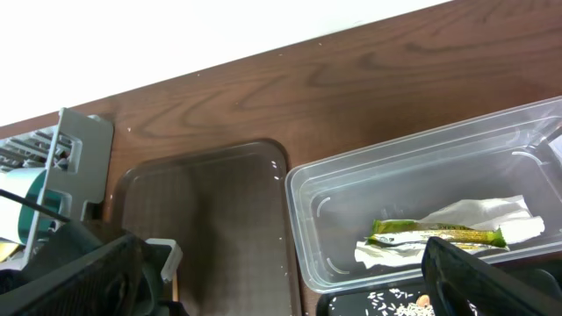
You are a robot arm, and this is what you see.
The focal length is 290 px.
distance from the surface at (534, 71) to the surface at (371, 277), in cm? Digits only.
35.7
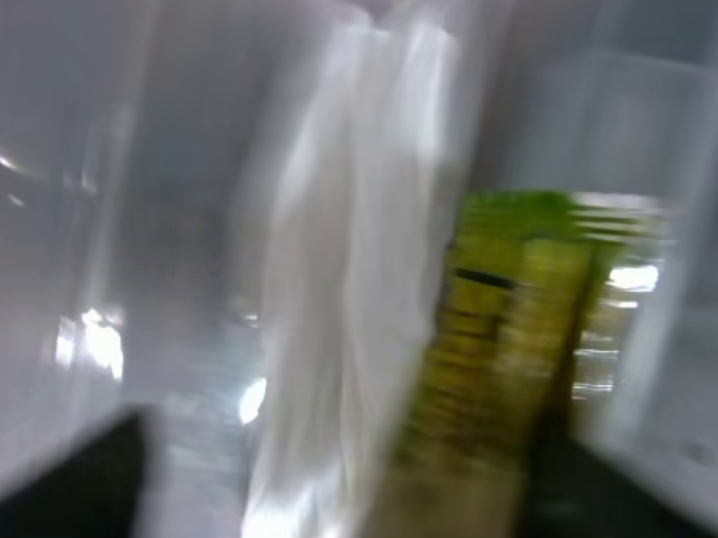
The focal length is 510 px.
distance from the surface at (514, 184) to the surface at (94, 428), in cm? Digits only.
17.7
